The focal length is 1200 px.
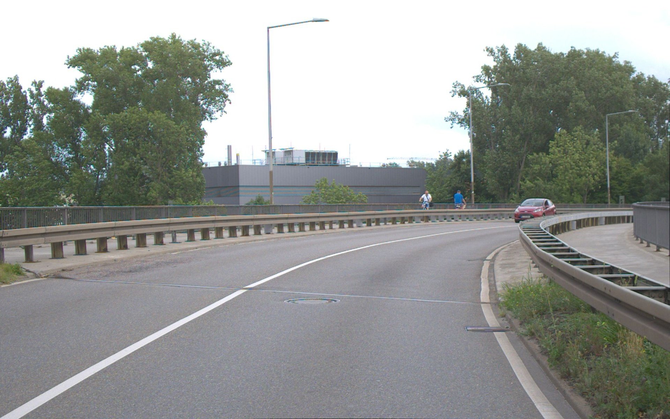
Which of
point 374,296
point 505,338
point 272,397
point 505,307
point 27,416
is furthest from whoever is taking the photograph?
point 374,296

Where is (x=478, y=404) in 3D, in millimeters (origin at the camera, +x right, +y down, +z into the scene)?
(1077, 1465, 8859)

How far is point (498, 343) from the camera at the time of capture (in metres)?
12.3

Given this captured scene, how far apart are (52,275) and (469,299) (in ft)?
23.4

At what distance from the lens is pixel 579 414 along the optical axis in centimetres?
851

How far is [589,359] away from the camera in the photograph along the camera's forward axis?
971 cm

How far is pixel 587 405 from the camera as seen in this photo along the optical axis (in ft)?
28.1

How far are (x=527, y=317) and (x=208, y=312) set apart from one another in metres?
3.90

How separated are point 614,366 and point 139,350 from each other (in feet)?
15.3

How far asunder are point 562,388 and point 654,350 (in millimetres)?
1212

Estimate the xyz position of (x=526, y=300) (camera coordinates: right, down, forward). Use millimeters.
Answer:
(2286, 1117, 14152)

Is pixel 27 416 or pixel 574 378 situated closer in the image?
pixel 27 416

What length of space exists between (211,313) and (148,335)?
2392 mm

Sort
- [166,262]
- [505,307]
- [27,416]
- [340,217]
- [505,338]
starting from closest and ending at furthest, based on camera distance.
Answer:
[27,416] → [505,338] → [505,307] → [166,262] → [340,217]

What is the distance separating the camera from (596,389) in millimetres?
8585

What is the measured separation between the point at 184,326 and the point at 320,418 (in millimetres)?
5359

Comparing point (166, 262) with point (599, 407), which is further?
point (166, 262)

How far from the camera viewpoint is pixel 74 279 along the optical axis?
19123 mm

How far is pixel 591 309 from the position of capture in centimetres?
1259

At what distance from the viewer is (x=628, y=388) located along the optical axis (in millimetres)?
7366

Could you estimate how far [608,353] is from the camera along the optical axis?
961cm

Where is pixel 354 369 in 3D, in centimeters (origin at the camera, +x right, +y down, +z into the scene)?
(19, 143, 1050)

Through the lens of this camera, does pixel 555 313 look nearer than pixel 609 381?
No
